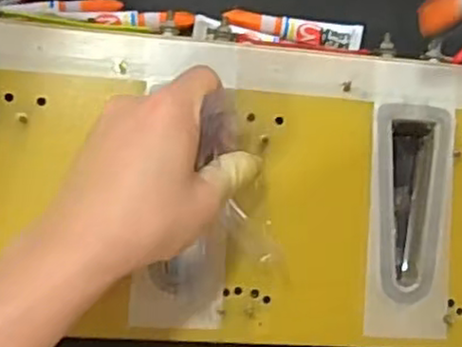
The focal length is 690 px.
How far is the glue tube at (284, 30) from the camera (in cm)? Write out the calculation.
Opposite edges: (223, 22), (363, 40)
Physical size ≈ 8.6 cm
Size in the image = √((363 - 223)² + (40 - 22)²) = 141 px
Distance = focal length · physical size / size in the image = 690 · 8.6 / 141 = 42.1 cm
